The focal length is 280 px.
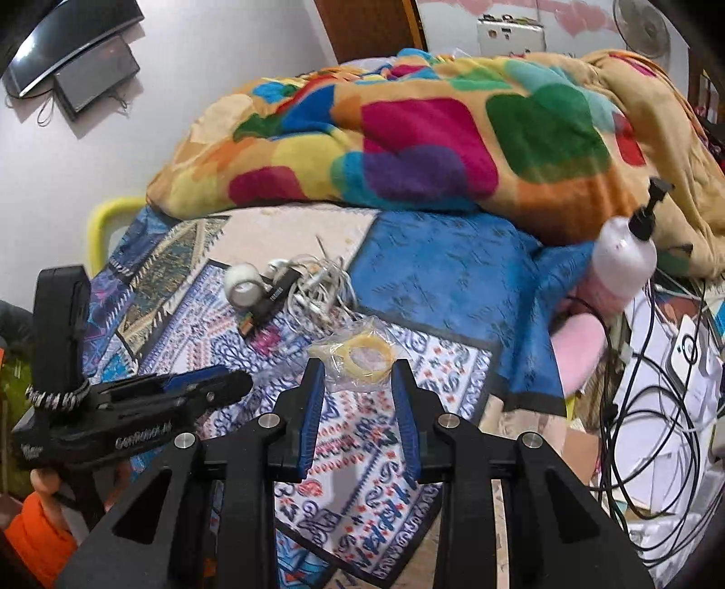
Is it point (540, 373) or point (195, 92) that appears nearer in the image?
point (540, 373)

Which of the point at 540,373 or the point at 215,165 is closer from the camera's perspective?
the point at 540,373

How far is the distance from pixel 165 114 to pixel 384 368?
1612mm

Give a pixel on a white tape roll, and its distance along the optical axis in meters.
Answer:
[243, 283], 0.231 meters

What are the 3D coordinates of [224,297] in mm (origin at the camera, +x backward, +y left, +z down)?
(-273, 137, -2)

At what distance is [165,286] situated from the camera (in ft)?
1.077

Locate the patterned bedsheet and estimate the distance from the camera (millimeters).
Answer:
(363, 435), 164 millimeters

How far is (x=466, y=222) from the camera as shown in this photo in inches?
9.18

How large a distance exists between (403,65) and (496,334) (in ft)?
2.536

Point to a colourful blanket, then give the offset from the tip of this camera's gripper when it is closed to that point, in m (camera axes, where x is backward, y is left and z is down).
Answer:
[431, 145], offset (-0.126, -0.080, -0.199)

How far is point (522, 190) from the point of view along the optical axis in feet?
0.746

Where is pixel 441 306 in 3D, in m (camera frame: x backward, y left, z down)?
(-0.198, -0.064, 0.005)

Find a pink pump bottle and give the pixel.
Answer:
(623, 263)

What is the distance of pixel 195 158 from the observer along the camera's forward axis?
48.2 cm

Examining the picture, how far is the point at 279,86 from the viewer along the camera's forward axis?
0.576 meters

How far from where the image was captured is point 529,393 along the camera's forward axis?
16.5cm

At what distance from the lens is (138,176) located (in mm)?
940

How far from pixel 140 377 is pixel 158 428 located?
0.325 ft

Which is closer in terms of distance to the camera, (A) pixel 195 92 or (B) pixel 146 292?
(B) pixel 146 292

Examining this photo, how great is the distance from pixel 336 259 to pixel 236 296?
0.097 metres

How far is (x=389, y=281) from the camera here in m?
0.223

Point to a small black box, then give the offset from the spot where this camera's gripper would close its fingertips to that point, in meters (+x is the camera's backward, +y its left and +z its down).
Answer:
[268,306], offset (-0.107, 0.076, -0.031)
